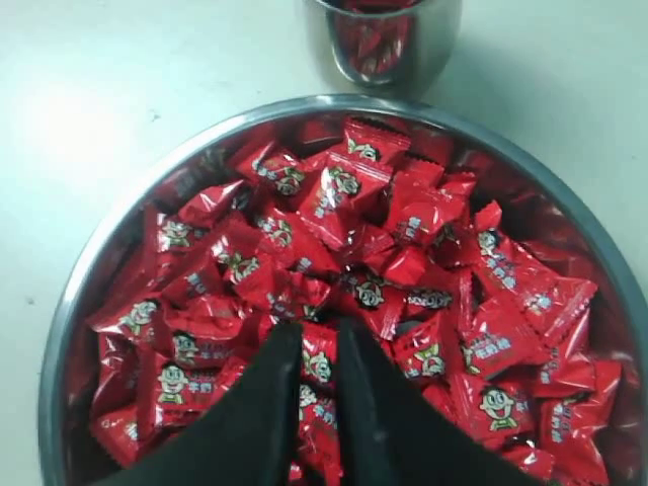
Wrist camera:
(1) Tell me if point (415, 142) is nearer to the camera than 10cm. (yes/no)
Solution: No
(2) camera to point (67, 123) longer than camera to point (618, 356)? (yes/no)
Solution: Yes
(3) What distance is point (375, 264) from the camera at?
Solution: 20.1cm
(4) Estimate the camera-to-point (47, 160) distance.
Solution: 27.2cm
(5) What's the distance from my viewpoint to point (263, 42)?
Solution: 27.8cm
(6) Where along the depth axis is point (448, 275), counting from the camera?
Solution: 21.3cm
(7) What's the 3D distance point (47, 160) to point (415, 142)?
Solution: 19.6cm
